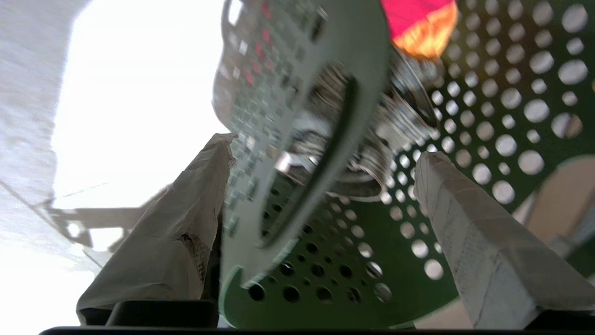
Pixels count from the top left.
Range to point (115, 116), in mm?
I'd estimate 477 millimeters.
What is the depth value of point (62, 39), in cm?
Depth: 39.8 centimeters.
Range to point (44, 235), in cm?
Close to 57.0 centimeters.
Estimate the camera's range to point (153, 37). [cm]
I'd say 42.8 centimeters.
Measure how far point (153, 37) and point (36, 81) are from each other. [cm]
They're about 17.3 centimeters apart.
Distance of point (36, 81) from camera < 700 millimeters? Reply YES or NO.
YES
